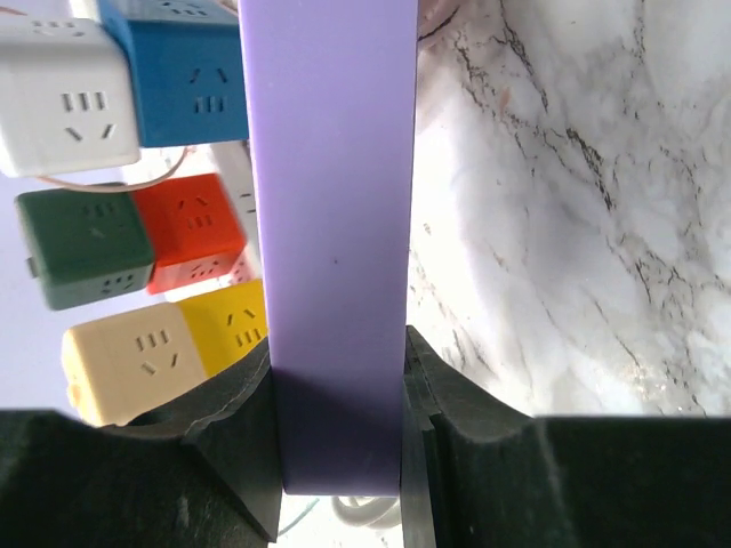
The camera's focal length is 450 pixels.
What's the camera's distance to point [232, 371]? That's 3.9 inches.
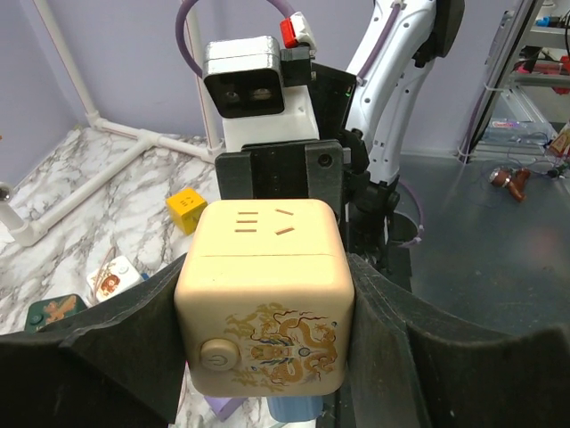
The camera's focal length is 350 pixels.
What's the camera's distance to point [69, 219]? That's 28.1 inches.
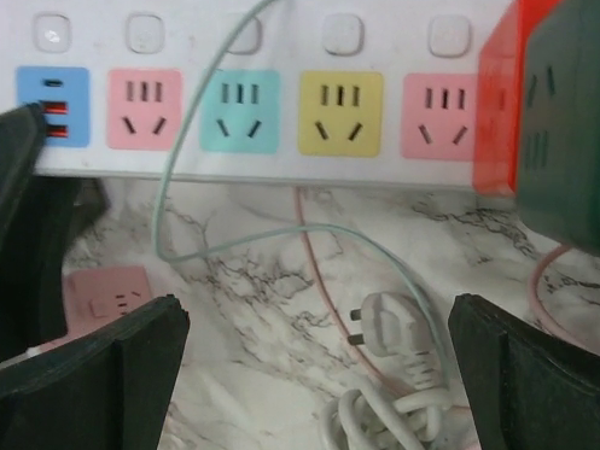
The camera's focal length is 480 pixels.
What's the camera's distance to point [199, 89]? That's 7.9 inches.
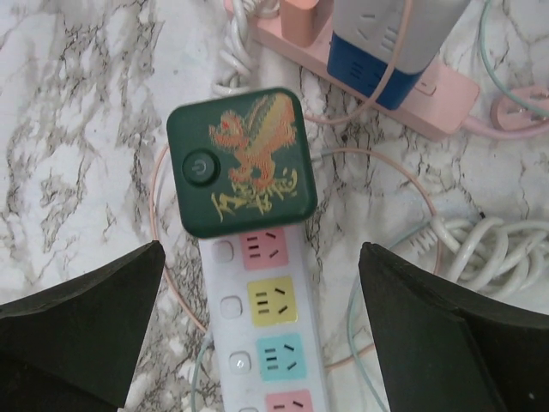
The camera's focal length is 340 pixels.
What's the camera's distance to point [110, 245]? That's 11.7 inches.
